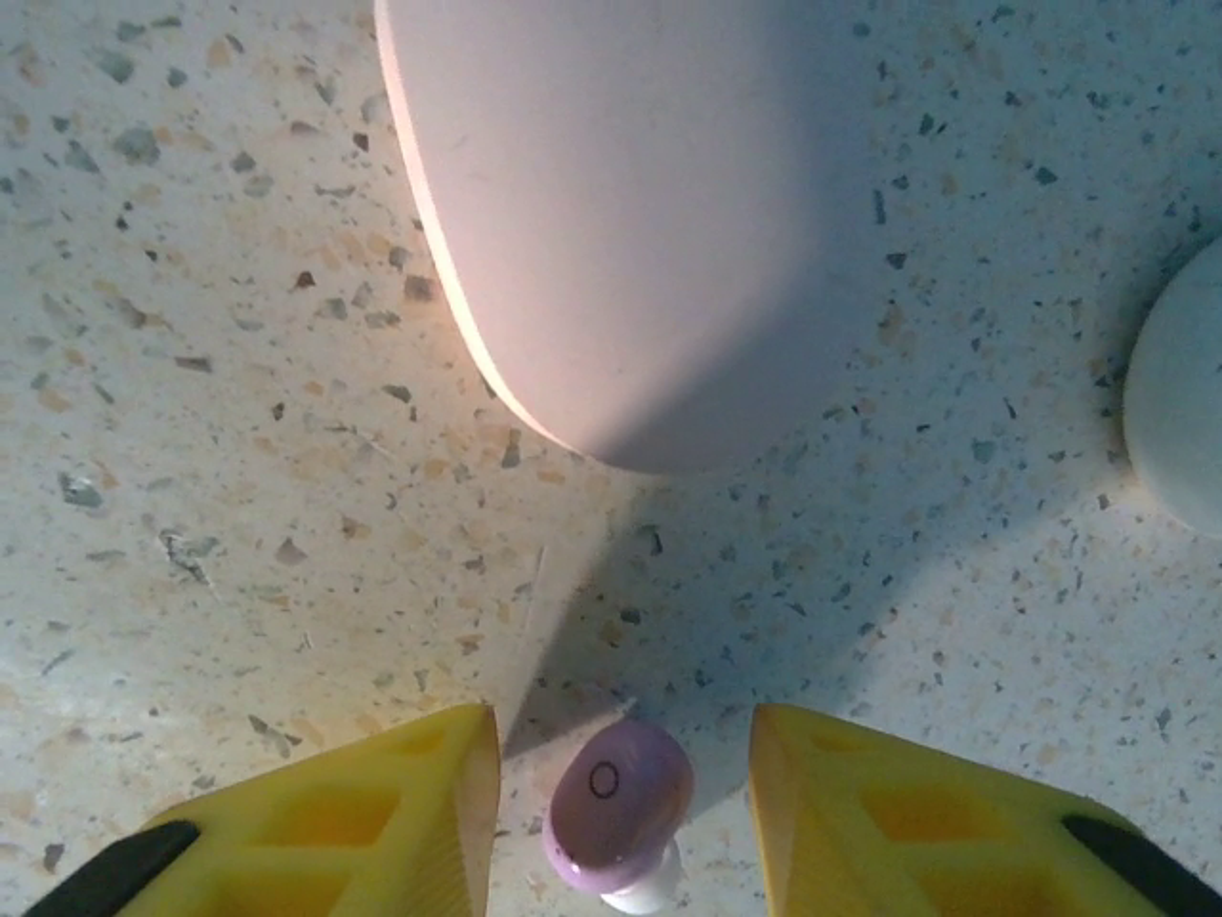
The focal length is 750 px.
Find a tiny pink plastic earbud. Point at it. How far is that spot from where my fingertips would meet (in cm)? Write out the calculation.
Where the fingertips would meet: at (624, 744), depth ≈ 9.3 cm
Tiny pink plastic earbud: at (621, 801), depth ≈ 9.0 cm
Forward = object depth − fingertip depth = 9.0 − 9.3 = -0.3 cm
Right of the fingertips ≈ 0.0 cm
Down from the fingertips ≈ 0.6 cm
Straight-line distance = √(forward² + right² + down²) = √((-0.3)² + 0.0² + 0.6²) = 0.7 cm
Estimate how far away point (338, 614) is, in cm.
8.7
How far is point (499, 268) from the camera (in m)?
0.06
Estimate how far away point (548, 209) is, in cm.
6.0
